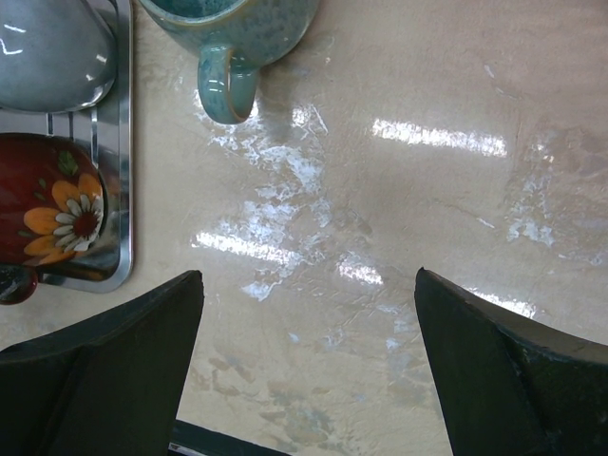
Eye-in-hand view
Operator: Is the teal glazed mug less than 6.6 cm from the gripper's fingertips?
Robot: no
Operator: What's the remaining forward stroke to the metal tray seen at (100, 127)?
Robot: Close to 18.0 cm.
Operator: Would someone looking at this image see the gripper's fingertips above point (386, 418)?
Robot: Yes.
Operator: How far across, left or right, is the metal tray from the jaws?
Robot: 17.3 cm to the left, approximately.
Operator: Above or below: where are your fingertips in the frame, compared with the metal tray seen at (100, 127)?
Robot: The fingertips appear below the metal tray seen at (100, 127) in the frame.
